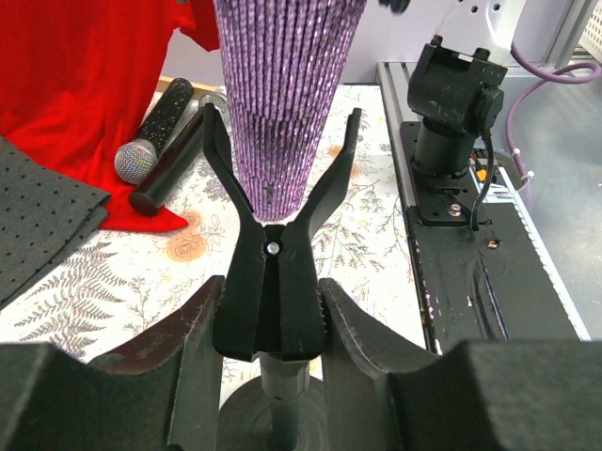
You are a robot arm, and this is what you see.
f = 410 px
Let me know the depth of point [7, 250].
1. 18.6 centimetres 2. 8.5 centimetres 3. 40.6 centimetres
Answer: 3
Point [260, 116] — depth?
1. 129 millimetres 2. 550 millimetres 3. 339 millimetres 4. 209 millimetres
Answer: 1
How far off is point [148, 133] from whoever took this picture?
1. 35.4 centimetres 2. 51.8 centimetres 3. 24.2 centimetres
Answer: 2
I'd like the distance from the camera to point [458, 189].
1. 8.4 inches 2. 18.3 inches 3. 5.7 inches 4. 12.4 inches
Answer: 2
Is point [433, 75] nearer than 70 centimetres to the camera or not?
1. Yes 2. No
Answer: 1
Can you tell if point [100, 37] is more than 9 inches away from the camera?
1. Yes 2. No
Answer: 1
